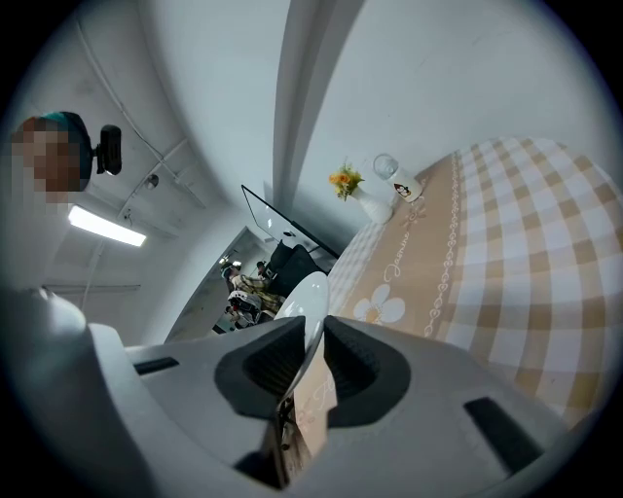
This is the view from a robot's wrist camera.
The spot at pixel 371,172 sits 28 inches from the camera.
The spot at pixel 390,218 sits 22 inches from the camera.
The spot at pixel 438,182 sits 15 inches from the camera.
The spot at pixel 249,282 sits 64 inches from the camera.
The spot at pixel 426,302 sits 9 inches from the camera.
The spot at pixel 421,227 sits 14 inches from the camera.
